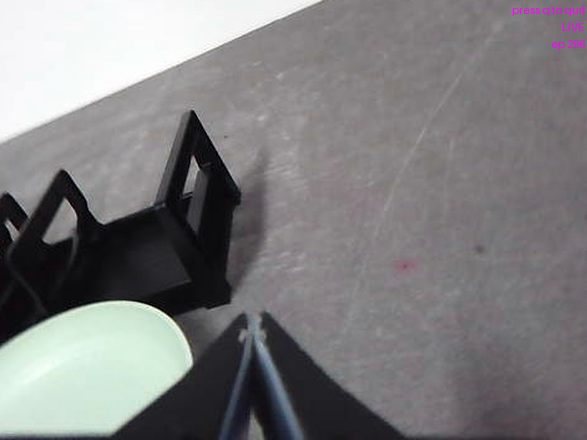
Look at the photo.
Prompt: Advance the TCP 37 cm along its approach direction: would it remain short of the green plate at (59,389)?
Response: no

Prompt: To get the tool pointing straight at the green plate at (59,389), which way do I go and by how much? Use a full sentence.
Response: Relative to where the gripper currently aims, the green plate at (59,389) lies 10.6 cm to the left and 12.4 cm down.

